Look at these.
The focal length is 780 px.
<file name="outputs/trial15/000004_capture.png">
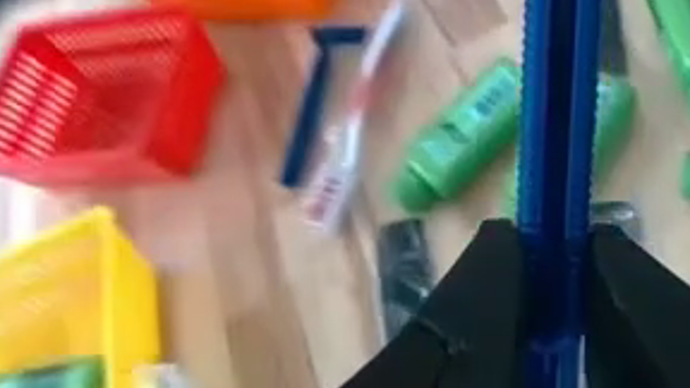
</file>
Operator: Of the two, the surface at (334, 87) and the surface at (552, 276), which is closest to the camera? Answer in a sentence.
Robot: That would be the surface at (552, 276).
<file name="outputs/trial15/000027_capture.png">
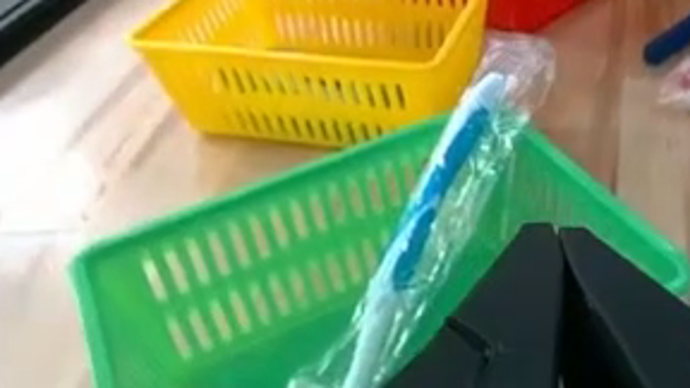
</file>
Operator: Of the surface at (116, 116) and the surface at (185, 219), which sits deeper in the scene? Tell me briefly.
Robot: The surface at (116, 116), I'd say.
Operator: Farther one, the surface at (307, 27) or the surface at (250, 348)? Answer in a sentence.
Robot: The surface at (307, 27) is further.
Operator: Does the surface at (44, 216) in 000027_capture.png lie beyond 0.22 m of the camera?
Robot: Yep.
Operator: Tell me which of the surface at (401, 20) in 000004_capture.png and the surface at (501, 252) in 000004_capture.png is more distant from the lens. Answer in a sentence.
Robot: The surface at (401, 20) in 000004_capture.png is farther.
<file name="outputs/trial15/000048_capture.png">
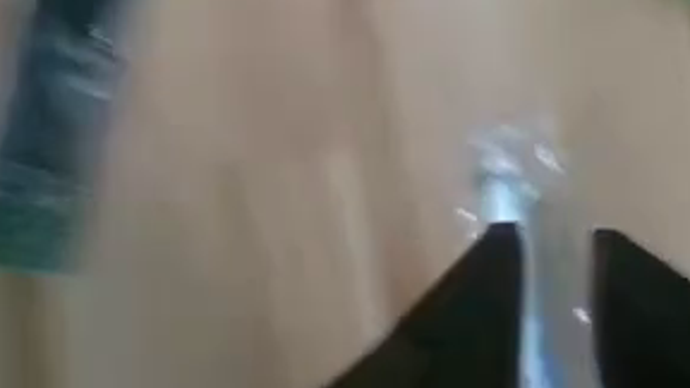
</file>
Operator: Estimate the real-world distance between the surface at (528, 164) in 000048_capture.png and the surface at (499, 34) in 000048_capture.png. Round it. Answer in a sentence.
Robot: That's roughly 0.04 m.
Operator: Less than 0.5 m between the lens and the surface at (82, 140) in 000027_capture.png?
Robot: Yep.
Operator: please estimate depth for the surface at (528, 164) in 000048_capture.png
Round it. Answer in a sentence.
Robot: It's about 0.21 m away.
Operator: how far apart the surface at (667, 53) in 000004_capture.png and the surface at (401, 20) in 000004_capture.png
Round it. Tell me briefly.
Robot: approx 0.17 m
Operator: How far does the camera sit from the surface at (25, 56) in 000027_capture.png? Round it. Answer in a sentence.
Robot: It's roughly 0.51 m from the lens.
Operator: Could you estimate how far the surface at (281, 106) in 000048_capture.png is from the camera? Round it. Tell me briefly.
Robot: Around 0.22 m.
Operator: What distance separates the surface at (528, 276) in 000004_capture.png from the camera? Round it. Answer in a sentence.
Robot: Its depth is about 0.09 m.
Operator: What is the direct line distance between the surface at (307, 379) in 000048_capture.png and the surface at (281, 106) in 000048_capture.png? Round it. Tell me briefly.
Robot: Estimated: 0.07 m.
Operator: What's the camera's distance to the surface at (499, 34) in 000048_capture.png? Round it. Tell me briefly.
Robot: 0.21 m or so.
